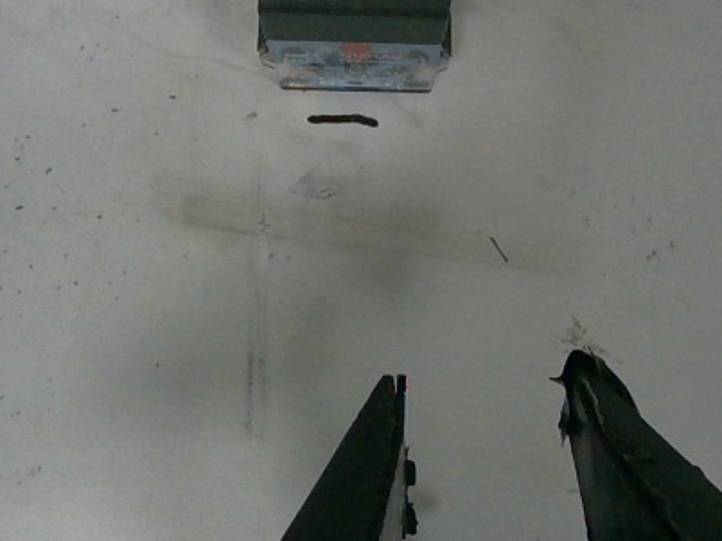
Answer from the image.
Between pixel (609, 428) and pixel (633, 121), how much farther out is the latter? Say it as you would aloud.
six centimetres
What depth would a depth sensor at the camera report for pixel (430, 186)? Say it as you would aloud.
fifteen centimetres
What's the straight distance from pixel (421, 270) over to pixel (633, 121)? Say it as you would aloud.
six centimetres
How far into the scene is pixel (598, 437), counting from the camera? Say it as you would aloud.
nine centimetres
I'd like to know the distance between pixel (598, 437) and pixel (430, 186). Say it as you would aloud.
seven centimetres
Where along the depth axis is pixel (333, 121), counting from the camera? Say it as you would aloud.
fifteen centimetres
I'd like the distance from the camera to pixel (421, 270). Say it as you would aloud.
fourteen centimetres
